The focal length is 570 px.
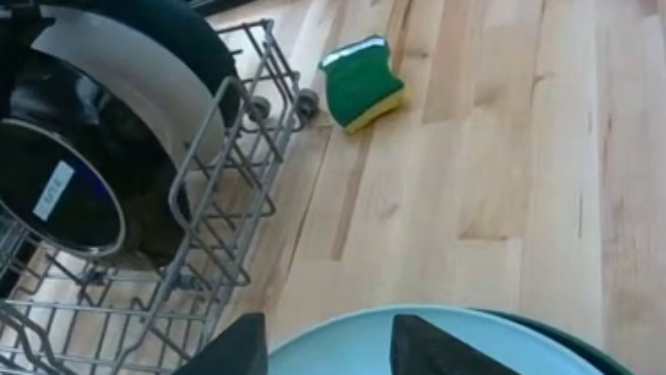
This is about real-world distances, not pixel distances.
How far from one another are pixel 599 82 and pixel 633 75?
22 millimetres

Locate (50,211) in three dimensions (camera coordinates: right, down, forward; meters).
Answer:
(-0.228, 0.019, 0.442)

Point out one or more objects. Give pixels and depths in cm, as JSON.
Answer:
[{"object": "white plate", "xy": [142, 75], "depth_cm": 41.2}]

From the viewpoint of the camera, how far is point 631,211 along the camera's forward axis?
374 mm

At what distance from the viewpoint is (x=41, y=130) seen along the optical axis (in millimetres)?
383

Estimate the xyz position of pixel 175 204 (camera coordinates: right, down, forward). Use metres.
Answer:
(-0.107, 0.011, 0.380)

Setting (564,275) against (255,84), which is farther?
(255,84)

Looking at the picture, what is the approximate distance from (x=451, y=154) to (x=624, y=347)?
196 millimetres

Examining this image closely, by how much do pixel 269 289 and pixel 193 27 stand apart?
218 millimetres

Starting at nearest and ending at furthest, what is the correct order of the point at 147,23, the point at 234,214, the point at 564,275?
1. the point at 564,275
2. the point at 147,23
3. the point at 234,214

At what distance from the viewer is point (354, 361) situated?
33.7 centimetres

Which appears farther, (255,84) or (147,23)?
(255,84)

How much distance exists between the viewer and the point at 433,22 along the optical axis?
1.937 ft

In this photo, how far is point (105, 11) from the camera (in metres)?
0.42

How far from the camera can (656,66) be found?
0.44 m

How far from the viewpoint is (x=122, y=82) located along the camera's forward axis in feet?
1.31

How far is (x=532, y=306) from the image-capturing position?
1.171ft

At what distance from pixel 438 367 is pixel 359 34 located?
0.58 meters
